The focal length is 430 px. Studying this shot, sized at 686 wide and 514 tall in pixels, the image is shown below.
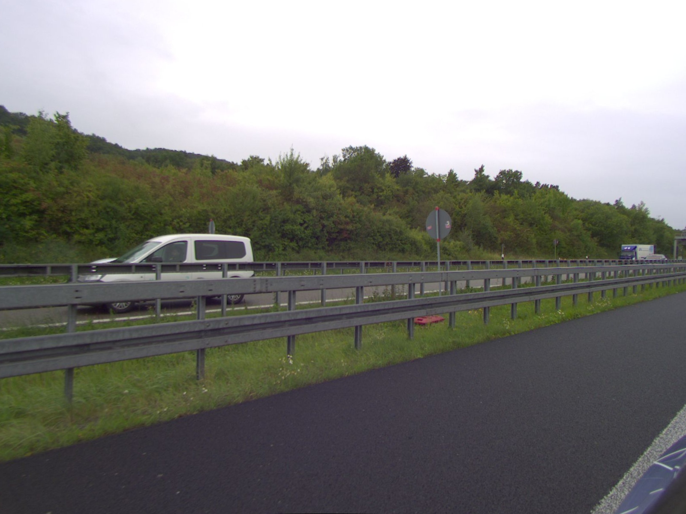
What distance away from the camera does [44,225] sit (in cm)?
1833

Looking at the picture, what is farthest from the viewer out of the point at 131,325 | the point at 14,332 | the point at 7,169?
the point at 7,169

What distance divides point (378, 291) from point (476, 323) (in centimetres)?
284

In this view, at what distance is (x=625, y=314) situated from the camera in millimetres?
10877

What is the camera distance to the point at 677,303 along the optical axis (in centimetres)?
1339

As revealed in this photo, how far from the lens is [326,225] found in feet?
93.8

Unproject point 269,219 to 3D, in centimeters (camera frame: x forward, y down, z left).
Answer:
(2495, -213, 436)

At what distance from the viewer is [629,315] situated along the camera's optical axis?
422 inches

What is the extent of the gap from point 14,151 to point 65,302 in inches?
860

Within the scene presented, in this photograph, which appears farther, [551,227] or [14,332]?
[551,227]

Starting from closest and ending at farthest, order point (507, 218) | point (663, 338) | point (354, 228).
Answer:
point (663, 338), point (354, 228), point (507, 218)

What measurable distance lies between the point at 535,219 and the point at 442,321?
76110 millimetres

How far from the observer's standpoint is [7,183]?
55.9 ft

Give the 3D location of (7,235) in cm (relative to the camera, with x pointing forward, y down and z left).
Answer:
(1699, -85, 1385)

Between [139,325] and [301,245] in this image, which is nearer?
[139,325]

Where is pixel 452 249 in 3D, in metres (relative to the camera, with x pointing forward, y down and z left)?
(37.68, -0.68, -9.57)

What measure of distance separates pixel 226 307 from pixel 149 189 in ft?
53.9

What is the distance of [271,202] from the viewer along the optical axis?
25.7 m

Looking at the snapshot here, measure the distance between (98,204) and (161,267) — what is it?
14067 millimetres

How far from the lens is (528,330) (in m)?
8.72

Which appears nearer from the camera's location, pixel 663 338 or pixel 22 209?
pixel 663 338

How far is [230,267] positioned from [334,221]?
20.3m

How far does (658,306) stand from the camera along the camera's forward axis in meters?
12.7
